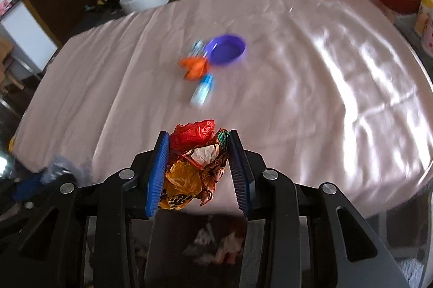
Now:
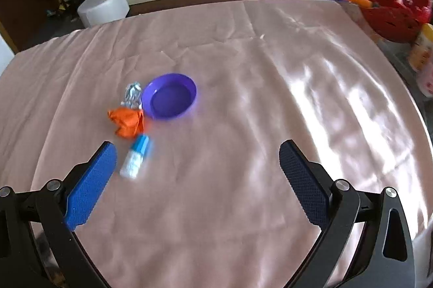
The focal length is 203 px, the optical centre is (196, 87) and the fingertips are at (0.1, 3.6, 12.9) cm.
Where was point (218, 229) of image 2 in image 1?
[267, 136]
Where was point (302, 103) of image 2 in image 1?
[322, 52]
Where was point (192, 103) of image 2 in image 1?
[242, 53]
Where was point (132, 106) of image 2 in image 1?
[197, 56]
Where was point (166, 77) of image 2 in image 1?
[221, 38]
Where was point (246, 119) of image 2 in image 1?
[282, 63]
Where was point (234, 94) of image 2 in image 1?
[272, 47]
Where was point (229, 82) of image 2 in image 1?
[268, 40]
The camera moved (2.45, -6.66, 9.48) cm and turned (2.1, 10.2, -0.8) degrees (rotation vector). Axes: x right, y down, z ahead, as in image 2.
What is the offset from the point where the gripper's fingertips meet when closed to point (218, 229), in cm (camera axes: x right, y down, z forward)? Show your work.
In image 1: (267, 136)
Lens distortion: too large to triangulate
Depth ~ 16.3 cm
Right of the camera ~ 2.2 cm
Down from the camera ~ 14.1 cm
From the fingertips = (right, down, depth) - fingertips = (2.2, 14.1, 16.3) - (0.1, 3.6, 12.9) = (2.1, 10.5, 3.4) cm
Between the fingers? no
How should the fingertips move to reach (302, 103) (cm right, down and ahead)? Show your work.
In image 1: (322, 52)
Lens distortion: too large to triangulate
Depth ~ 23.8 cm
Right of the camera ~ 13.8 cm
Down from the camera ~ 2.0 cm
From the fingertips = (right, down, depth) - fingertips = (13.8, 2.0, 23.8) - (0.1, 3.6, 12.9) = (13.7, -1.6, 10.9) cm
Between the fingers? no
